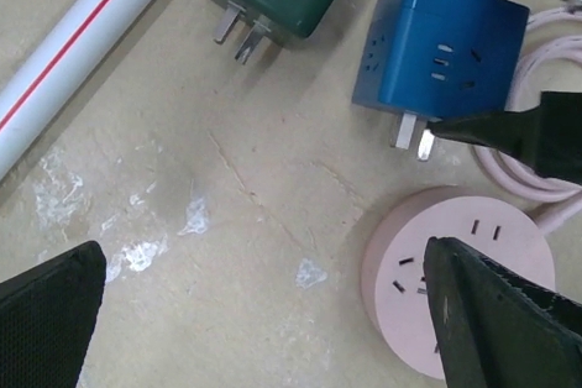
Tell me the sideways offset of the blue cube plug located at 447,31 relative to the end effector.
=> 7.2 centimetres right
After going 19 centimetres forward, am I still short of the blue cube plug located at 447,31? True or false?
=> false
